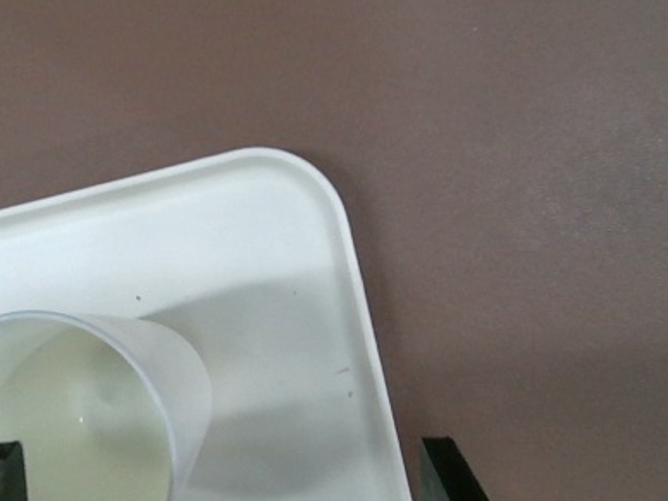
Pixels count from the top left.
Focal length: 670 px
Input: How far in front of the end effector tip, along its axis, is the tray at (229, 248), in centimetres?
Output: 9
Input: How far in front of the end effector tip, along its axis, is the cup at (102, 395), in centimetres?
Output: 9
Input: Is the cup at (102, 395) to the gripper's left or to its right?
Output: left
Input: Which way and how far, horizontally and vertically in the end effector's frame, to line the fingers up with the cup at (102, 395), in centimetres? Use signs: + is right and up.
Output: [-5, -2]
